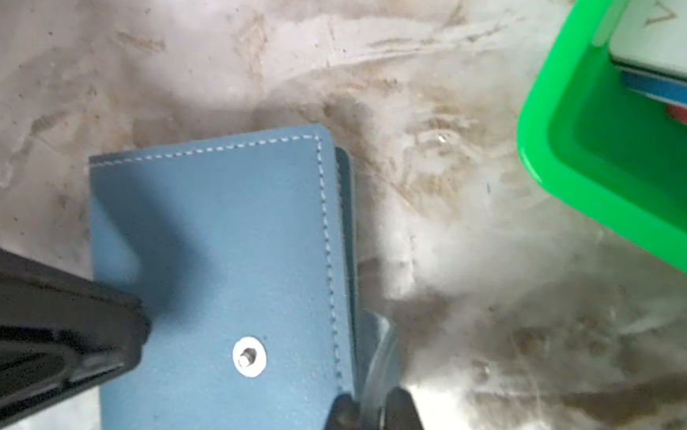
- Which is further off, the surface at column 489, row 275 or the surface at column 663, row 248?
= surface at column 489, row 275
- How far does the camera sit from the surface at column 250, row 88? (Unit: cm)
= 16
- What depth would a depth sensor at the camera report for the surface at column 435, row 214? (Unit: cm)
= 14
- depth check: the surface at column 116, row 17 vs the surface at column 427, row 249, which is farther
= surface at column 116, row 17
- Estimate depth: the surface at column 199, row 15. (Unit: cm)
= 16
